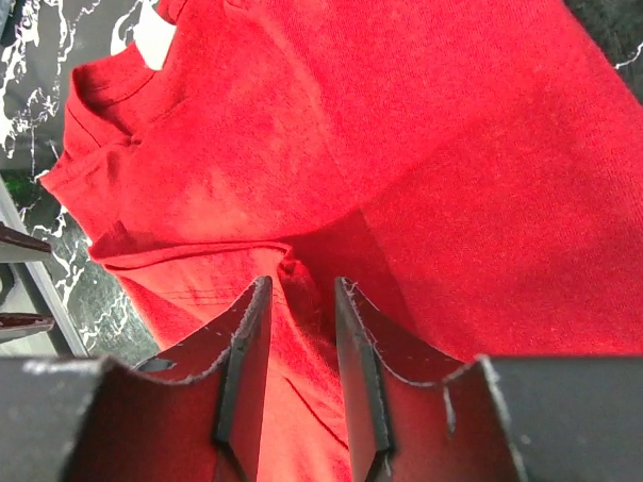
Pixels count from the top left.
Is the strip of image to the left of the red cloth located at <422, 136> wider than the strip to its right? yes
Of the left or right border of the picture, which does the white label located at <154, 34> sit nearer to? left
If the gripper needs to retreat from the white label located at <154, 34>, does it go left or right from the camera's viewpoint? right
